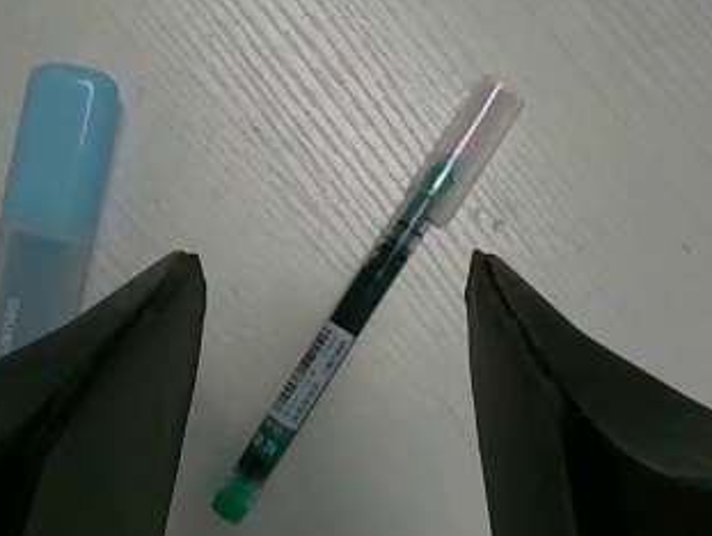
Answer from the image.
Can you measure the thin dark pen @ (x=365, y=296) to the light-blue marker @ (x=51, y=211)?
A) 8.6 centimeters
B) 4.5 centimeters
A
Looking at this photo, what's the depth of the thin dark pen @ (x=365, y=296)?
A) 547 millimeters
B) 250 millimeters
B
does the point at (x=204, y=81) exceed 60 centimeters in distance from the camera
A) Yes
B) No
B
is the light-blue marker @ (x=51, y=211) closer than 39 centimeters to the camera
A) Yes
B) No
A
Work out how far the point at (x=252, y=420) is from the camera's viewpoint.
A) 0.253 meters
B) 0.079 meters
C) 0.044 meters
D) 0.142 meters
A
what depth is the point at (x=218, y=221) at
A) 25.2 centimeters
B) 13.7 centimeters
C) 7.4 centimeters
A
